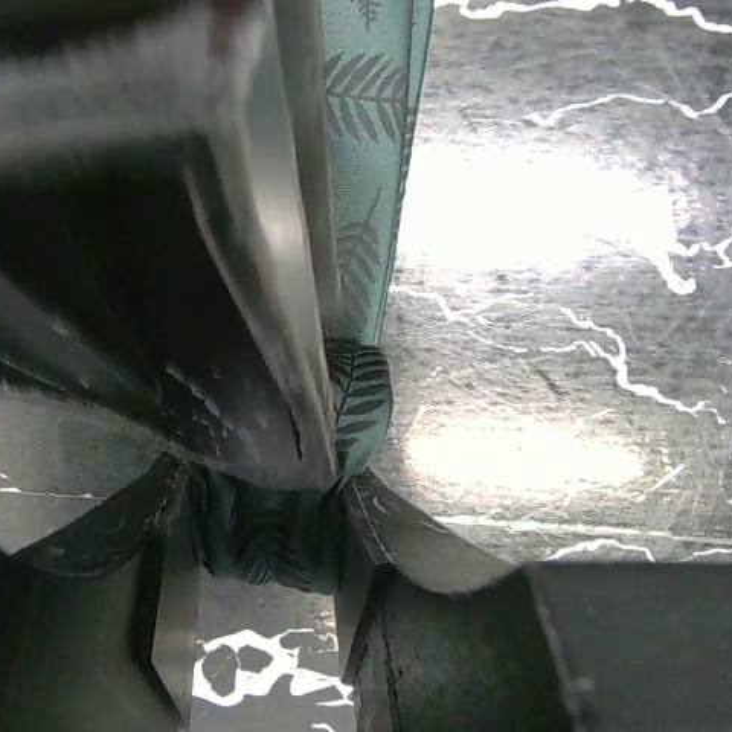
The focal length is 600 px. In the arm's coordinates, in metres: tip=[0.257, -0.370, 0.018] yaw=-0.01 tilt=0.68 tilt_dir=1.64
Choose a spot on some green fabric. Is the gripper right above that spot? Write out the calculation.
Green fabric: at (377, 38)
Going straight down, the gripper lands at: (272, 448)
Error right in the image ≈ 0.022 m
Error up in the image ≈ 0.092 m
Image right, in the arm's axes = (cos(yaw), sin(yaw)) = (cos(-0.01), sin(-0.01)) = (1.000, -0.010)
Image up, in the arm's axes = (-sin(yaw), cos(yaw)) = (0.010, 1.000)
Move = error right × image right + error up × image up = 0.022 × (1.000, -0.010) + 0.092 × (0.010, 1.000) = (0.023, 0.092) m
Target = tip + move = (0.257, -0.370) + (0.023, 0.092) = (0.280, -0.278) m
Distance to move = √(0.023² + 0.092²) = 0.095 m
Lined up (within 0.02 m)? 0.095 ≥ 0.02, so no
